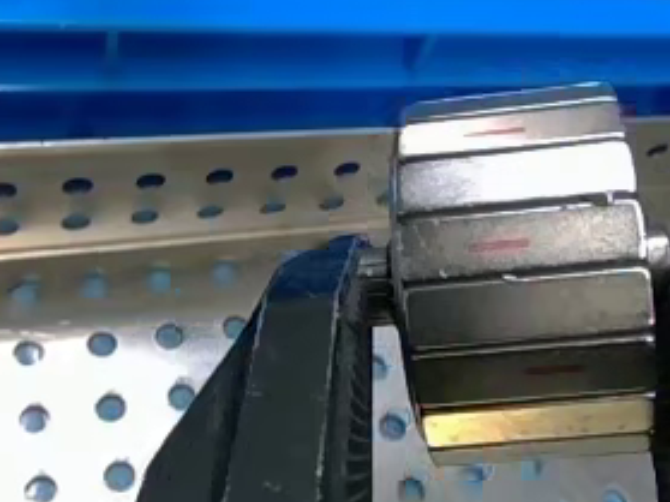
(1) Give the depth of the roller located at column 515, row 296 relative to the camera.
A: 13.3cm B: 21.1cm C: 5.3cm D: 8.4cm
Solution: D
(2) Distance, pixel column 654, row 416 to pixel column 395, row 27?
A: 20.7cm B: 8.3cm C: 13.1cm D: 32.7cm
Solution: C
(3) For this image, determine the depth of pixel column 654, row 416.
A: 2.4cm B: 8.9cm C: 4.6cm D: 1.2cm
Solution: B
(4) I need to know which of pixel column 666, row 263 and pixel column 395, row 27 is farther from the camera.
A: pixel column 395, row 27 B: pixel column 666, row 263
Solution: A
(5) Which is further into the scene, pixel column 505, row 99 or pixel column 18, row 56?
A: pixel column 18, row 56 B: pixel column 505, row 99
Solution: A
